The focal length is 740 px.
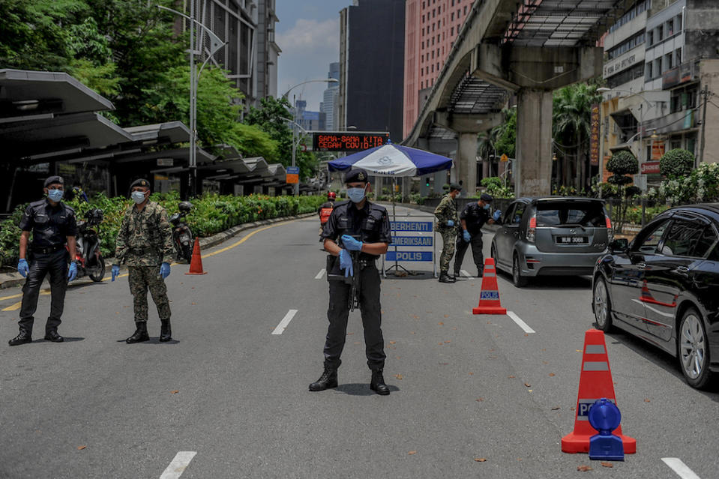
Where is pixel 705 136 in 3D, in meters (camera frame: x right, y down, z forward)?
(24.33, -7.23, 52.38)

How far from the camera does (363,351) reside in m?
8.44

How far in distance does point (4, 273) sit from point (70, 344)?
21.9 feet

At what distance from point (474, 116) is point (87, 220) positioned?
49.7 metres

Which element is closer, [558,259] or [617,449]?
[617,449]

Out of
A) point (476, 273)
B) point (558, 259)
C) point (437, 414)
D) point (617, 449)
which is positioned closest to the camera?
point (617, 449)

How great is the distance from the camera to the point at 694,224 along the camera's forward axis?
7500mm

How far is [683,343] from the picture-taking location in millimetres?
7016

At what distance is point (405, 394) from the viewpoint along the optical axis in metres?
6.58

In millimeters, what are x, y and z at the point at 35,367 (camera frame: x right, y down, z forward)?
(-3303, 1308, 7590)

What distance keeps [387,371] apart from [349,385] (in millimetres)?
711

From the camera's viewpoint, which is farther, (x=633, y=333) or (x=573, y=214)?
(x=573, y=214)

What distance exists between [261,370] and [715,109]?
5346 cm

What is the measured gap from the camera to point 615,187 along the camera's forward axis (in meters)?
56.3

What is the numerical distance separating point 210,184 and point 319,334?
149ft

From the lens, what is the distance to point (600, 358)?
5105mm

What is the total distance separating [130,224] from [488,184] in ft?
236

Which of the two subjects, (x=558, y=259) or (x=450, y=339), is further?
(x=558, y=259)

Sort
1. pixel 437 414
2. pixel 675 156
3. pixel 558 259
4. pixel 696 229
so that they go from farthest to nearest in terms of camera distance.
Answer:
pixel 675 156
pixel 558 259
pixel 696 229
pixel 437 414

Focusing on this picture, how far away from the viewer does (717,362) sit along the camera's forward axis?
6.28 meters

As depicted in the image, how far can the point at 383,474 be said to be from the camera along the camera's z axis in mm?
4613

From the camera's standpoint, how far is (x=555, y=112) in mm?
76812

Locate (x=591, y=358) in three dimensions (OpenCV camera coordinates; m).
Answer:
(1.59, 0.82, 5.09)
